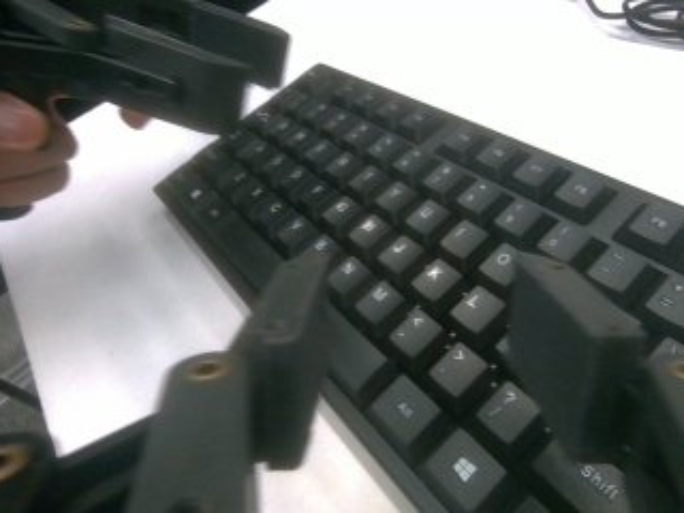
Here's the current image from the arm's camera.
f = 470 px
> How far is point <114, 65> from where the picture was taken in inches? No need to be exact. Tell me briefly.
It's roughly 5 inches from the lens.
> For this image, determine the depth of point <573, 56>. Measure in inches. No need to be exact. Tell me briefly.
I'd say 9 inches.
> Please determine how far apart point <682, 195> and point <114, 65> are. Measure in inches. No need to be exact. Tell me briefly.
Close to 8 inches.
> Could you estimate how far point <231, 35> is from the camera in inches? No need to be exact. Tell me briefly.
Estimated at 8 inches.
